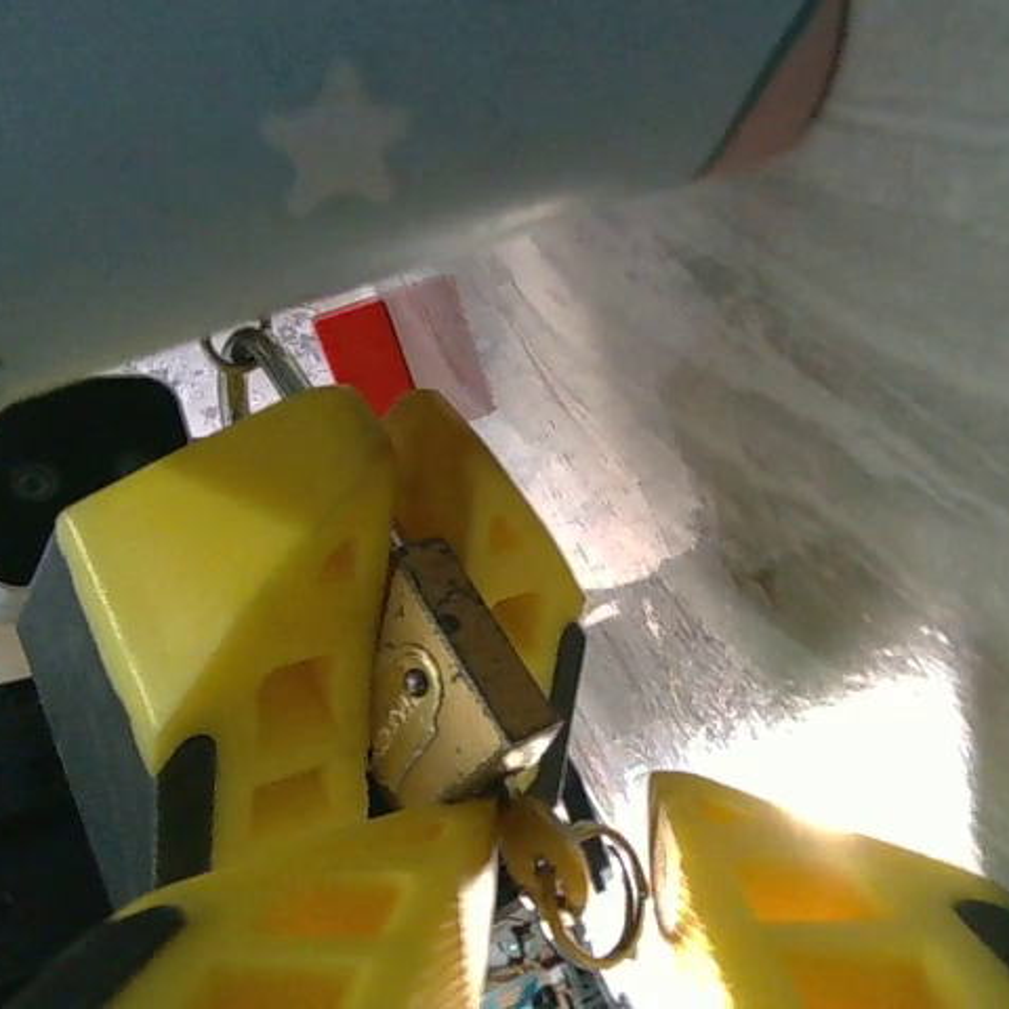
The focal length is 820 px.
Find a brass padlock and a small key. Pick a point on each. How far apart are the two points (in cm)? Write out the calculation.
Brass padlock: pixel (442, 705), depth ≈ 8.8 cm
Small key: pixel (558, 873), depth ≈ 9.4 cm
Offset in the image plane ≈ 2.4 cm
Depth offset = 9.4 - 8.8 = 0.6 cm
Straight-line distance = √(offset in the image plane² + depth offset²) = √(2.4² + 0.6²) = 2.5 cm
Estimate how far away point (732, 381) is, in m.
0.075
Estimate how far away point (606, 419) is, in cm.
11.4
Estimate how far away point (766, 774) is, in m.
0.108
